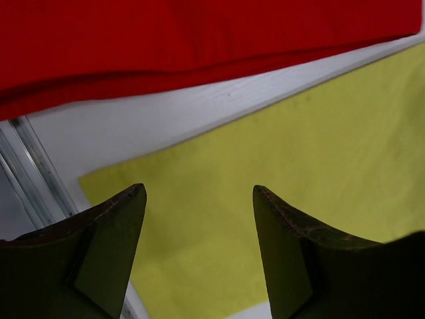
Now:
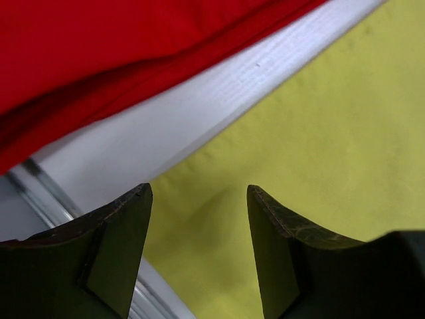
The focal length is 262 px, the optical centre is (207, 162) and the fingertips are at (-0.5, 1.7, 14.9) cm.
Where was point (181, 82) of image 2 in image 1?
[167, 91]
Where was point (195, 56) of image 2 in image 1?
[185, 76]
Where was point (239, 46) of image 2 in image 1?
[219, 78]
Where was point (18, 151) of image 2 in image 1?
[9, 111]
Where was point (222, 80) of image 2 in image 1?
[200, 98]
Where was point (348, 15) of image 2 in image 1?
[300, 81]
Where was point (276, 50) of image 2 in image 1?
[245, 88]
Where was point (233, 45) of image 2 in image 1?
[215, 77]
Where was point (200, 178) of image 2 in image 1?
[165, 172]
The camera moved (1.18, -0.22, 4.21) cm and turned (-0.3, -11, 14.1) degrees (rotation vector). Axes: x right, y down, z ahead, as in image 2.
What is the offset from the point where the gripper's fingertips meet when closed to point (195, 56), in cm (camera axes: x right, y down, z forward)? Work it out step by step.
In image 1: (185, 76)
Lens distortion: small
Without the rotation = (185, 76) rotated by (0.3, 11, -14.1) degrees = (214, 77)
Parallax in y = 77 - 56 = 21 px
Pixels from centre = 77 - 162 = -85 px
Depth = (focal length * move down - pixels from centre * move ahead) / parallax = (262 * (-0.22) - (-85) * 4.21) / 21 = (-57.64 - (-357.85)) / 21 = 300.21 / 21 = 14.3 cm
Right of the camera = (x - centre x) * depth / focal length = (195 - 207) * 14.3 / 262 = -0.7 cm
Down from the camera = (y - centre y) * depth / focal length = (56 - 162) * 14.3 / 262 = -5.8 cm
Offset = (right, down, depth) - fingertips = (-0.7, -5.8, 14.3) - (-0.5, 1.7, 14.9) = (-0.2, -7.5, -0.6) cm
Would the fingertips close on that exact spot? no
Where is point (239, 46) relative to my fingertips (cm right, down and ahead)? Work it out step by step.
In image 1: (219, 78)
Lens distortion: small
Without the rotation = (219, 78) rotated by (0.3, 11, -14.1) degrees = (248, 68)
Parallax in y = 68 - 46 = 22 px
Pixels from centre = 68 - 162 = -94 px
Depth = (focal length * move down - pixels from centre * move ahead) / parallax = (262 * (-0.22) - (-94) * 4.21) / 22 = (-57.64 - (-395.74)) / 22 = 338.1 / 22 = 15.4 cm
Right of the camera = (x - centre x) * depth / focal length = (239 - 207) * 15.4 / 262 = 1.9 cm
Down from the camera = (y - centre y) * depth / focal length = (46 - 162) * 15.4 / 262 = -6.8 cm
Offset = (right, down, depth) - fingertips = (1.9, -6.8, 15.4) - (-0.5, 1.7, 14.9) = (2.4, -8.5, 0.5) cm
Would the fingertips close on that exact spot? no
